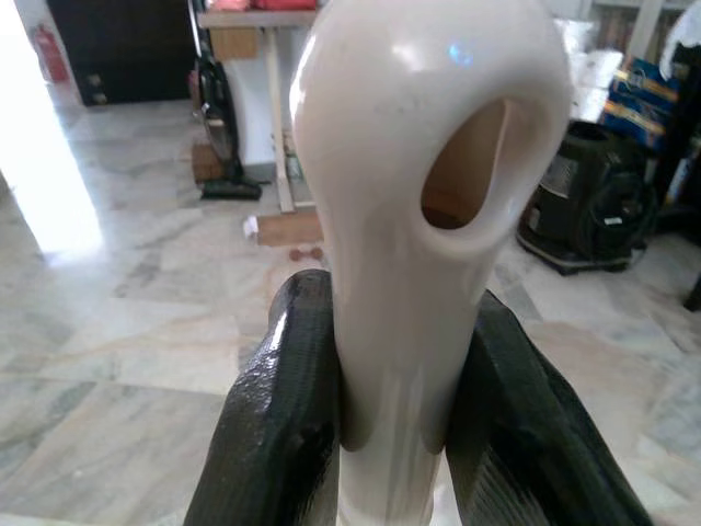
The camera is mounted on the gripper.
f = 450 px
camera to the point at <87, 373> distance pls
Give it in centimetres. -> Roughly 104.1 centimetres.
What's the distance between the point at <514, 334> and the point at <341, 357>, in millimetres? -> ~28 millimetres
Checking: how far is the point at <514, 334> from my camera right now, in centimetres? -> That's 7.1 centimetres.
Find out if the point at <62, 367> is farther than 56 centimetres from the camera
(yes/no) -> yes
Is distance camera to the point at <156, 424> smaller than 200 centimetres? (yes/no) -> yes
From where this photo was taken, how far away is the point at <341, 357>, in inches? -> I'd say 2.7 inches.
